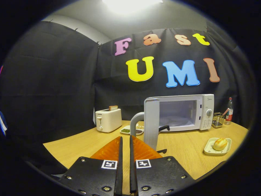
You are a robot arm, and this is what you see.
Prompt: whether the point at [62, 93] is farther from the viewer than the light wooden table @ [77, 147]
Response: yes

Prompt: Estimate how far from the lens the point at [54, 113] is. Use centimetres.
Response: 59.7 centimetres

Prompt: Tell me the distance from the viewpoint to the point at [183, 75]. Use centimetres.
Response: 70.8 centimetres

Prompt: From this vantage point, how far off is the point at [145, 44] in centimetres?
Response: 89.3 centimetres

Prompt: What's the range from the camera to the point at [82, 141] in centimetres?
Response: 40.9 centimetres

